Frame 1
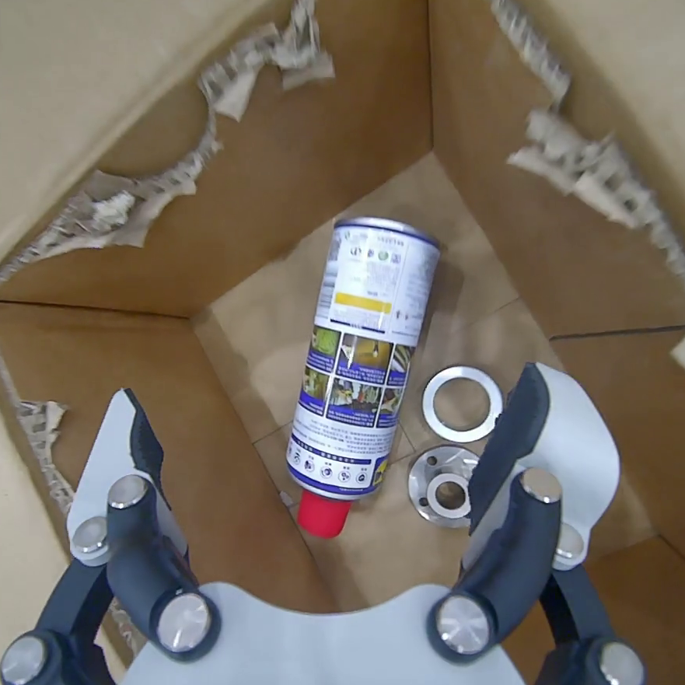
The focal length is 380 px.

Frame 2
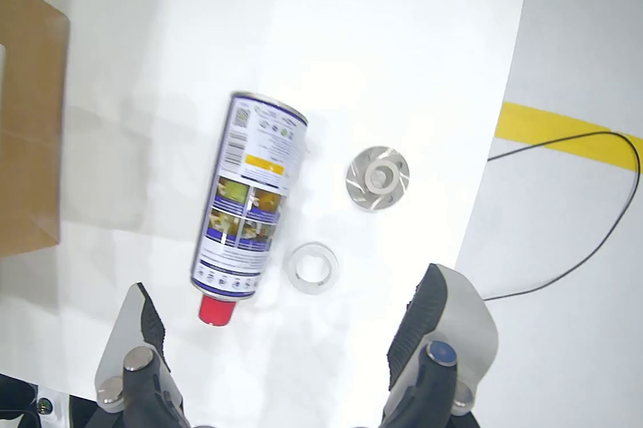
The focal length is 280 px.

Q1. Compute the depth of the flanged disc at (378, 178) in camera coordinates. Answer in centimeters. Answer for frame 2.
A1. It's about 27.0 centimeters away.

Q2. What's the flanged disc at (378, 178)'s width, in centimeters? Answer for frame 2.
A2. I'd put it at 6.0 centimeters.

